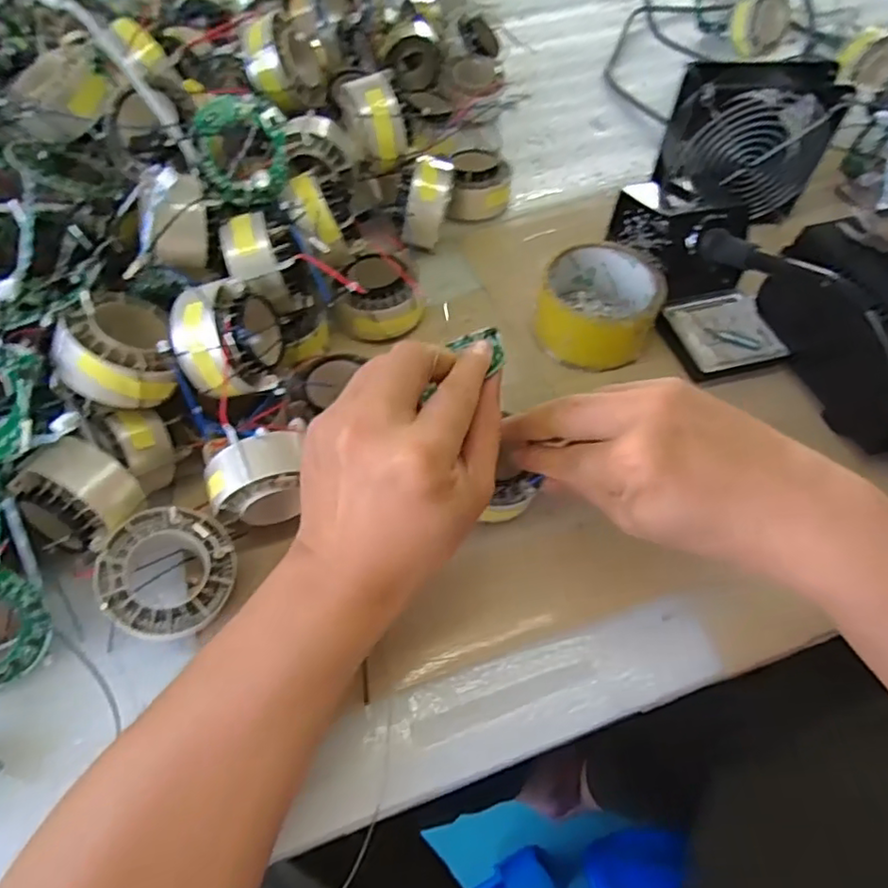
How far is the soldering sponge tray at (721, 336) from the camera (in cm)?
45.1
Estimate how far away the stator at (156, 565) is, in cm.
32.5
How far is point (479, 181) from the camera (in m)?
0.528
